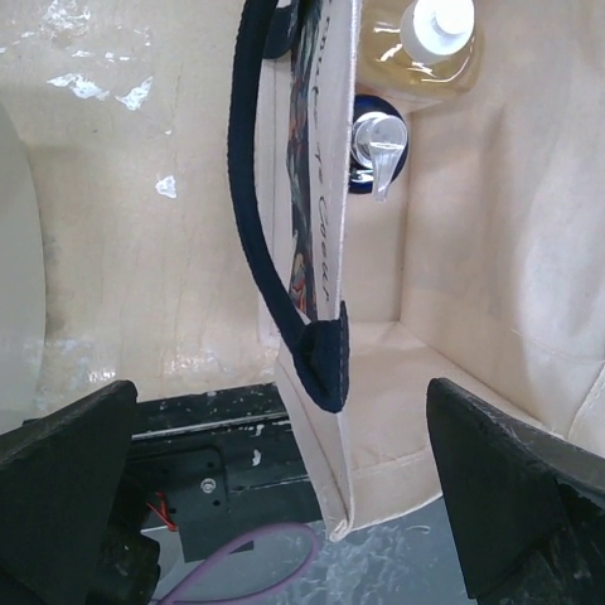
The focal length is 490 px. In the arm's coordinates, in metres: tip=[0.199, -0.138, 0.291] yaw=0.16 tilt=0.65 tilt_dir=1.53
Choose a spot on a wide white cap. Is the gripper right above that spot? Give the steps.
Wide white cap: at (436, 28)
Spot straight below the gripper: (245, 273)
Gap right in the picture: about 0.082 m
Gap up in the picture: about 0.135 m
Picture right, in the arm's axes = (cos(yaw), sin(yaw)) = (cos(0.16), sin(0.16)) = (0.987, 0.159)
Picture up, in the arm's axes = (-sin(yaw), cos(yaw)) = (-0.159, 0.987)
Move = gap right * picture right + gap up * picture up = 0.082 * (0.987, 0.159) + 0.135 * (-0.159, 0.987) = (0.059, 0.146) m
Goal = tip + move = (0.199, -0.138) + (0.059, 0.146) = (0.258, 0.008) m
Distance to move = sqrt(0.059^2 + 0.146^2) = 0.157 m
Lined up (within 0.02 m)? 0.157 >= 0.02, so no
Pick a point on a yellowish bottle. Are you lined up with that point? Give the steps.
Yellowish bottle: at (420, 47)
Spot straight below the gripper: (245, 273)
Gap right in the picture: about 0.077 m
Gap up in the picture: about 0.129 m
Picture right, in the arm's axes = (cos(yaw), sin(yaw)) = (cos(0.16), sin(0.16)) = (0.987, 0.159)
Picture up, in the arm's axes = (-sin(yaw), cos(yaw)) = (-0.159, 0.987)
Move = gap right * picture right + gap up * picture up = 0.077 * (0.987, 0.159) + 0.129 * (-0.159, 0.987) = (0.055, 0.140) m
Goal = tip + move = (0.199, -0.138) + (0.055, 0.140) = (0.254, 0.002) m
Distance to move = sqrt(0.055^2 + 0.140^2) = 0.150 m
Lined up (within 0.02 m)? 0.150 >= 0.02, so no
